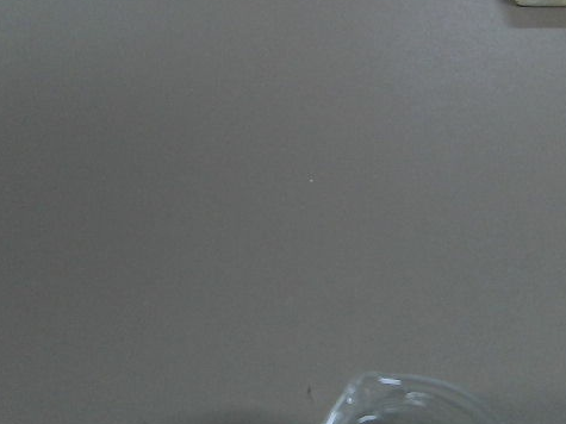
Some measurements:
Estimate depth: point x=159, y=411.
About 0.182 meters from the camera.

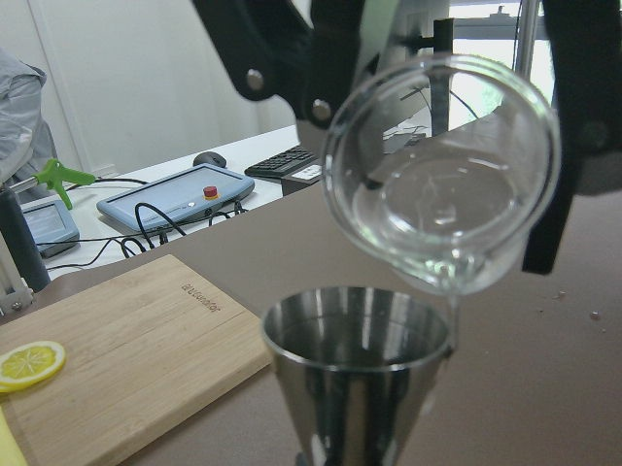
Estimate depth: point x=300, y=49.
About 0.122 meters from the camera.

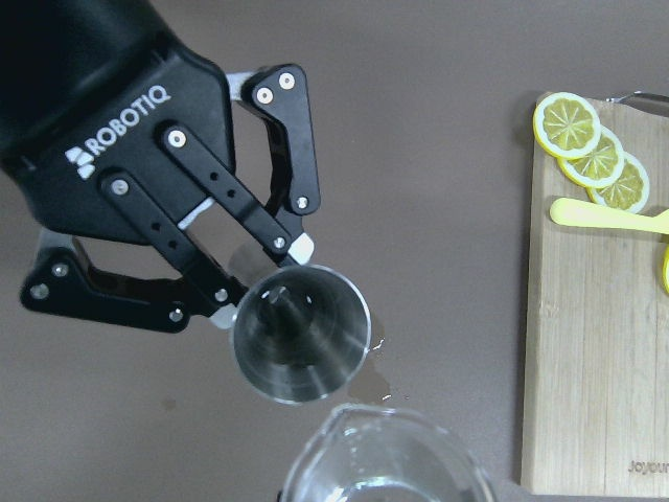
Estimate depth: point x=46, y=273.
About 0.164 meters from the camera.

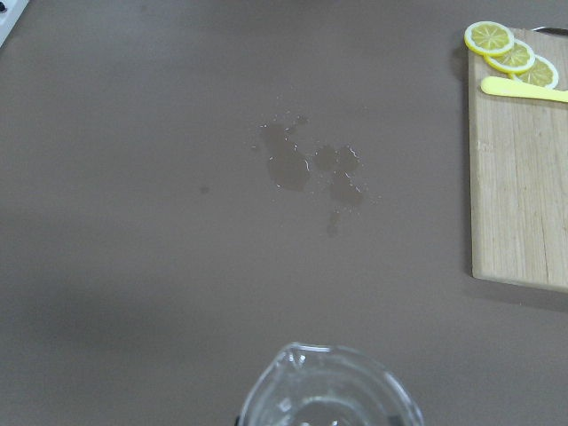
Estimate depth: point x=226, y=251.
About 0.403 meters from the camera.

